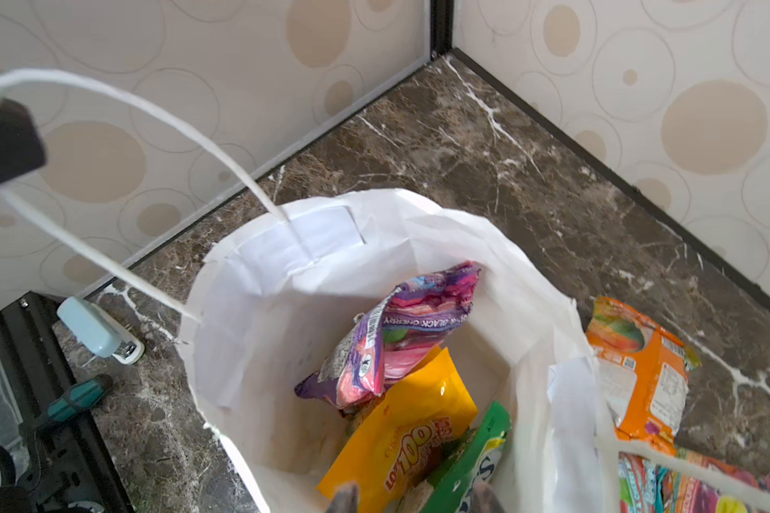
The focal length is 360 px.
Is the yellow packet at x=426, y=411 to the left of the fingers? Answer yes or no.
No.
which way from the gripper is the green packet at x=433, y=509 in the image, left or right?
Right.
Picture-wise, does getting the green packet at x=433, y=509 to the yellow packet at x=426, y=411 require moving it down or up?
Up.
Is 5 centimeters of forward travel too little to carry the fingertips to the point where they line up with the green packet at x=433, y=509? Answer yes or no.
Yes.
